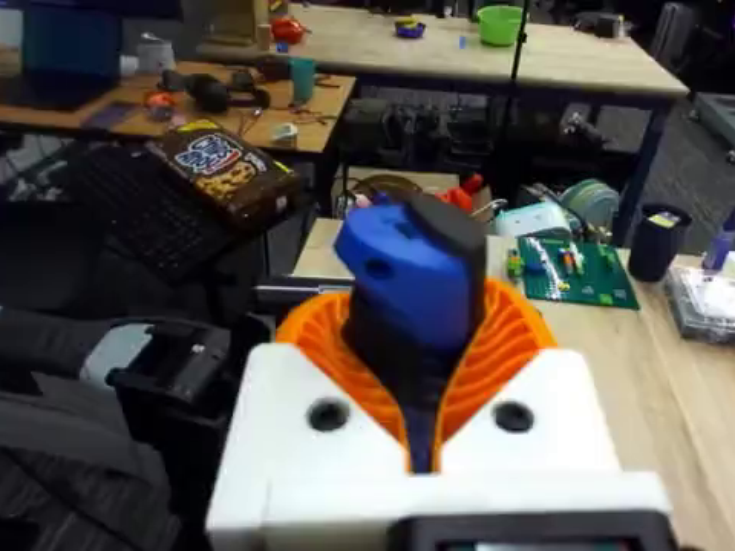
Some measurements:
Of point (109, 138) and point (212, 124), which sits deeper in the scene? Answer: point (109, 138)
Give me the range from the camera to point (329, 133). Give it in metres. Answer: 1.48m
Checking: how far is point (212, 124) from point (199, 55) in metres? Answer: 1.24m
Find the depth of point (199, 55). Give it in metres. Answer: 2.12m
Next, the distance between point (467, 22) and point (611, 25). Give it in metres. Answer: 0.70m
